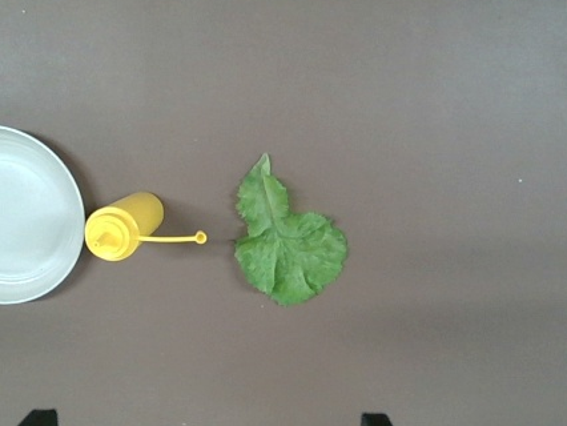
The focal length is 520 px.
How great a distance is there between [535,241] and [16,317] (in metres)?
0.611

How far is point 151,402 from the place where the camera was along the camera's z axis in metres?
0.610

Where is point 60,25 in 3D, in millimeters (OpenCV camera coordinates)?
(-236, -198, 537)

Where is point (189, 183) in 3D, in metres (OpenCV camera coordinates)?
(-0.105, -0.033, 0.572)

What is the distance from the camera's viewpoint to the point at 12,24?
533 millimetres

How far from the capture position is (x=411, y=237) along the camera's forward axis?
1.958 feet

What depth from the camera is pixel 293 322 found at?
0.605m

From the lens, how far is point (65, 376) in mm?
598

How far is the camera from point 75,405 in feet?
1.984

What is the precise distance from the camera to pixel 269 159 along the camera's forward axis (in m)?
0.573

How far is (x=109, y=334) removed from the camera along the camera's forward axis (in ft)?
1.947

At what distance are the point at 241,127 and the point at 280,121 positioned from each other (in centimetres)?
4.2

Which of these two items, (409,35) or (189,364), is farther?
(189,364)

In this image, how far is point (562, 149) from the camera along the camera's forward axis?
0.591 meters

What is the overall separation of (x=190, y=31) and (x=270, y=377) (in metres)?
0.405

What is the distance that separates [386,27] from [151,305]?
1.322 feet

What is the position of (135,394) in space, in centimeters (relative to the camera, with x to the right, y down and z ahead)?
(-18.1, 22.2, 60.7)

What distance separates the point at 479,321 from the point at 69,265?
478 mm

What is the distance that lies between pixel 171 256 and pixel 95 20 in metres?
0.266

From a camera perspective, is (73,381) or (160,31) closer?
(160,31)

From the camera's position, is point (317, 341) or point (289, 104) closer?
point (289, 104)
